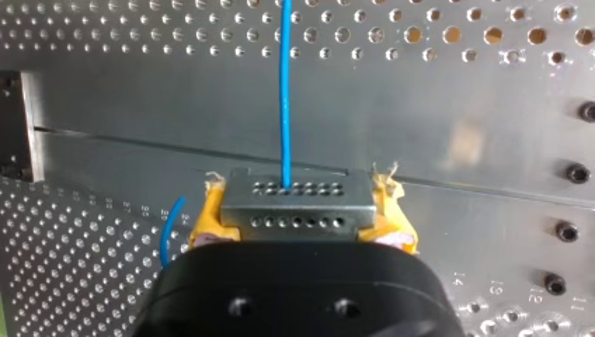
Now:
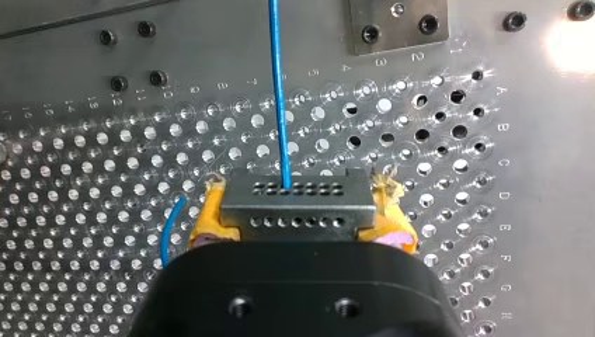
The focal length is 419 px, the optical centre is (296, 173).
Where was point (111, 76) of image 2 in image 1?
[543, 269]
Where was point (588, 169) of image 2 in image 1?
out of view
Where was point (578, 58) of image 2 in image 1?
out of view
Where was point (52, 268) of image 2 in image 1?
out of view
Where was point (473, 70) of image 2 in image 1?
out of view
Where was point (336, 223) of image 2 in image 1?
moved
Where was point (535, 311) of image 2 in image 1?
out of view
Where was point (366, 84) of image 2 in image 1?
out of view
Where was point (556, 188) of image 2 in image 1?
out of view
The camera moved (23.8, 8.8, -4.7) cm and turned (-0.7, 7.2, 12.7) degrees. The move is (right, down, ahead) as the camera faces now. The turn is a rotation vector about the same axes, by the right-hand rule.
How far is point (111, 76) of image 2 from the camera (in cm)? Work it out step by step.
In image 1: (543, 269)
Lens distortion: small
Corrected for the turn = (543, 269) rotated by (0.7, -7.2, -12.7) degrees = (490, 210)
Shift in x = 490 − 111 = 379 px
Pixels from centre = 490 − 296 = 194 px
Depth = (focal length × move right − pixels from centre × move ahead) ÷ shift = (419 × 23.8 − 194 × (-4.7)) ÷ 379 = (9972.2 − (-911.8)) ÷ 379 = 10884 ÷ 379 = 28.7 cm
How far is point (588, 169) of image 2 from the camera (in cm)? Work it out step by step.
In image 1: out of view, so can't triangulate
Depth ≈ 23.0 cm
